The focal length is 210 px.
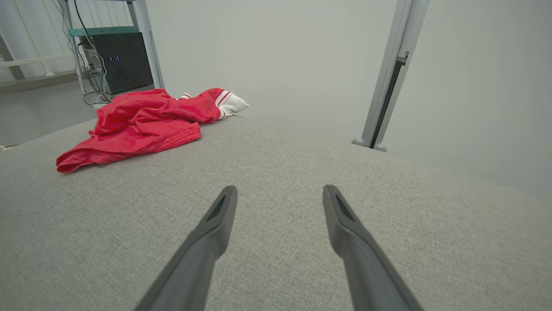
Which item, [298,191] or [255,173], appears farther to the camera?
[255,173]

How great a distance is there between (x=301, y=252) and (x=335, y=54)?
2.075ft

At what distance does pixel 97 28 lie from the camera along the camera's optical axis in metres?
1.583

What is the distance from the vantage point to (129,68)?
1.951 metres

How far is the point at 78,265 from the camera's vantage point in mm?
180

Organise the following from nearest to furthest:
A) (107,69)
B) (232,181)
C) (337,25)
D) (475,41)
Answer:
1. (232,181)
2. (475,41)
3. (337,25)
4. (107,69)

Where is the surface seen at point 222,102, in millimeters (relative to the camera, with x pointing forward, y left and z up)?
(489, 123, 163)

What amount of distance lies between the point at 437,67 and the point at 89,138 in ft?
2.556

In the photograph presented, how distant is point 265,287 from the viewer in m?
0.164

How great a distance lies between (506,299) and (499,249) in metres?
0.062

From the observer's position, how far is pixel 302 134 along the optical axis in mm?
429

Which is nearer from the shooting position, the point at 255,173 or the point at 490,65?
the point at 255,173

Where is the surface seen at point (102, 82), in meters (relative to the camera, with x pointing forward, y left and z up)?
(1.759, 1.470, 0.770)

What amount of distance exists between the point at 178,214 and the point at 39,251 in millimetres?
129

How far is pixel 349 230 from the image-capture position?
0.078 meters

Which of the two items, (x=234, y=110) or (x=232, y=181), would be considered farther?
(x=234, y=110)

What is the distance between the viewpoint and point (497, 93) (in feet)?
1.611

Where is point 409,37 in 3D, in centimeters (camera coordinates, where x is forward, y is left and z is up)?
(52.9, -33.8, 34.5)

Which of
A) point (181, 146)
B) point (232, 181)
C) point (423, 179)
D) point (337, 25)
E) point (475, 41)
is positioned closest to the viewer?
point (232, 181)

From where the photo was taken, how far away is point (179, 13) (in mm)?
832

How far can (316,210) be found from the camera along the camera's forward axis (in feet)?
0.754

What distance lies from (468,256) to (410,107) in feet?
1.742

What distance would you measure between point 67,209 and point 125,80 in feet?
7.480
